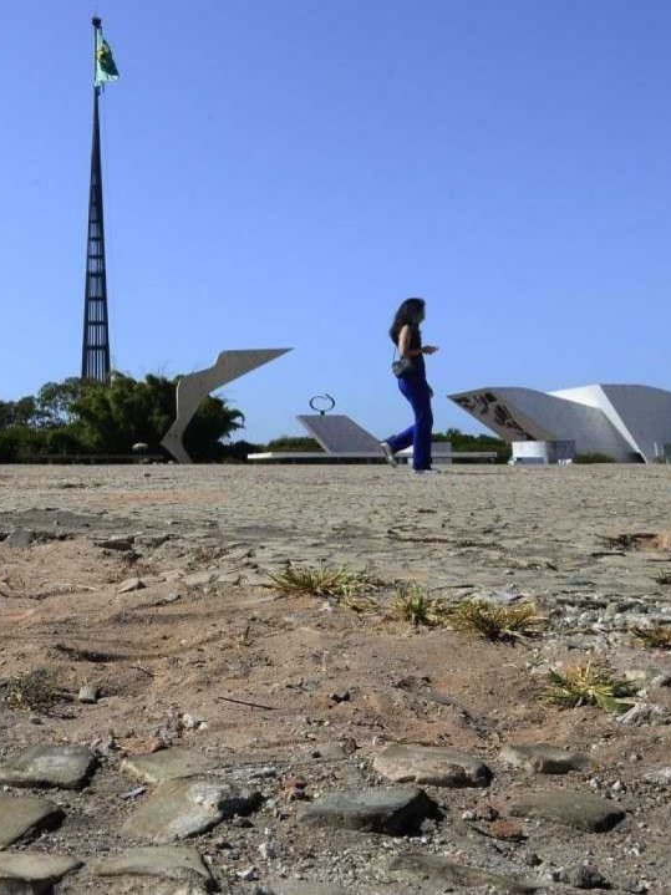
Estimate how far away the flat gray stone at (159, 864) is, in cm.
183.8
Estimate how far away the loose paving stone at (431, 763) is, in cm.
227.7
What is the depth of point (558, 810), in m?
2.070
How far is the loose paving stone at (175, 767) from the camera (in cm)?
236.5
